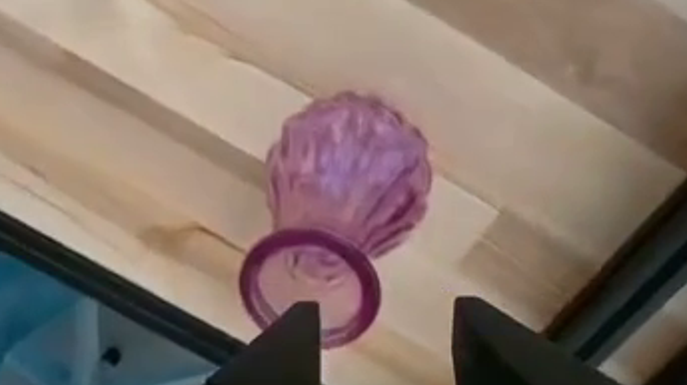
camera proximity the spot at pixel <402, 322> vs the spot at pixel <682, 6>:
The spot at pixel <682, 6>.
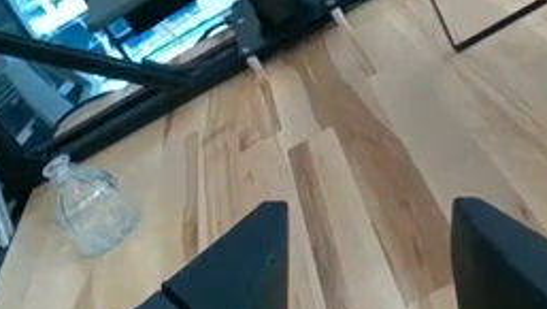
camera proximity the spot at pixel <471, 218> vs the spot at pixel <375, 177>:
The spot at pixel <471, 218>.
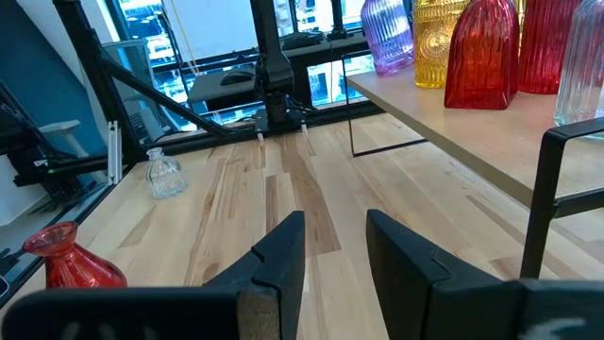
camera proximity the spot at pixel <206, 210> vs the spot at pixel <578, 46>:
The spot at pixel <578, 46>.
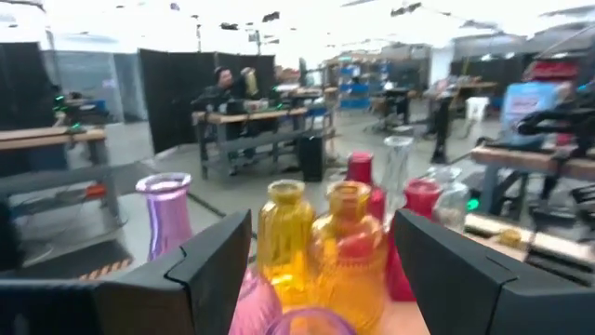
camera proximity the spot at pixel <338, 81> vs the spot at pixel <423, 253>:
The spot at pixel <423, 253>.
